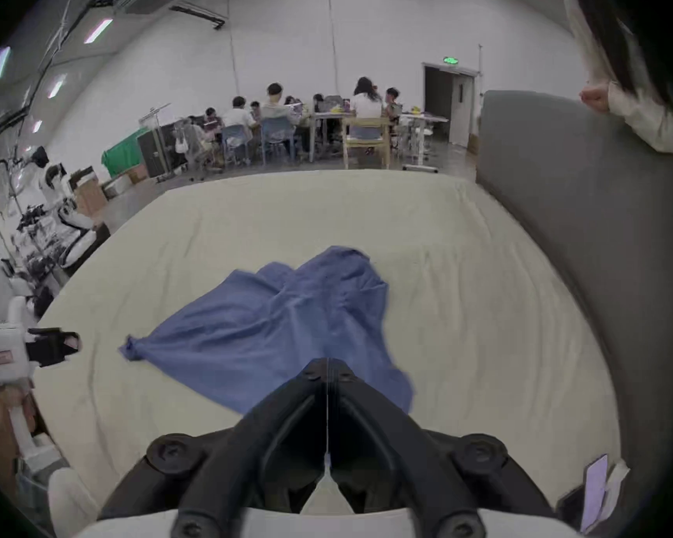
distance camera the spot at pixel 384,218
About 62.8 cm.
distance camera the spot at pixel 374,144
About 244.3 cm.
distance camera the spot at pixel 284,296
About 40.5 cm.
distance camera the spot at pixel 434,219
About 61.4 cm.
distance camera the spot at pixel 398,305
About 39.4 cm.
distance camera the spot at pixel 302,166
About 290.2 cm.
